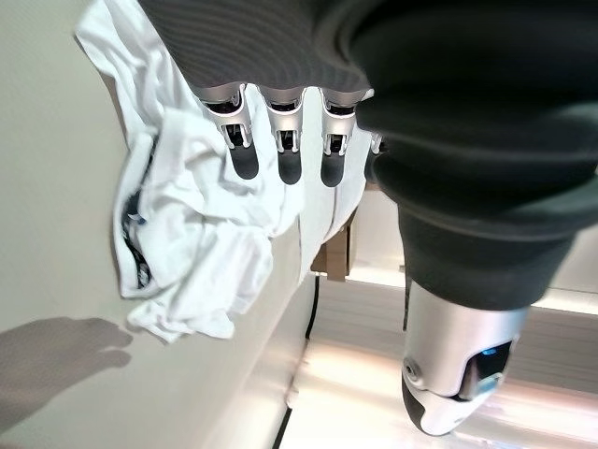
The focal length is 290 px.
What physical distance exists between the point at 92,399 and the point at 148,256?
0.456ft

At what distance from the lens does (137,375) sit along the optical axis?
293 mm

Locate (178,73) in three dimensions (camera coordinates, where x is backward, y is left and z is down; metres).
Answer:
(-0.244, 0.109, -0.145)

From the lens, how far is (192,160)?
0.870 ft

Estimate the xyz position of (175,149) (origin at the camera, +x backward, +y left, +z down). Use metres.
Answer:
(-0.241, 0.111, -0.080)

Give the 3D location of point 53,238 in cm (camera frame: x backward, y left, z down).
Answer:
(-20.7, 18.2, -0.4)

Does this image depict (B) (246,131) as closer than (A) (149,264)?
Yes

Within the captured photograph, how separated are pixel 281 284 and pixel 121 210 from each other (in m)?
0.389

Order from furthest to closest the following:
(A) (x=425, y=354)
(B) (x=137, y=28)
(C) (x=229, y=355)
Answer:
(C) (x=229, y=355) > (B) (x=137, y=28) > (A) (x=425, y=354)

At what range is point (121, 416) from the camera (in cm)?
29.1

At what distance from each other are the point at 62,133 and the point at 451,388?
0.861 ft

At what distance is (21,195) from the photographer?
186mm

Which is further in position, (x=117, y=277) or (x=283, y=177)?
(x=117, y=277)

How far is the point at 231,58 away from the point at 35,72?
19.2cm

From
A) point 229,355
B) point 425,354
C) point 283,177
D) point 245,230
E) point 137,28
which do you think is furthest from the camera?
point 229,355

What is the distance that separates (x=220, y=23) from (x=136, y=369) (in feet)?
1.065

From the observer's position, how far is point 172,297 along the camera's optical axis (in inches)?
11.67

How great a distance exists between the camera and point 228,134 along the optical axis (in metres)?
0.139

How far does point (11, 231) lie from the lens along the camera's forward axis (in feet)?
0.615

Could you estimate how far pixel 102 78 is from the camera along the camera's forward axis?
0.209m

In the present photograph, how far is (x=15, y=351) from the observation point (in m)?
0.209

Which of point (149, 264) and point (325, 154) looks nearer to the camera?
point (325, 154)

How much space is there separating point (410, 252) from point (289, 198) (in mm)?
393
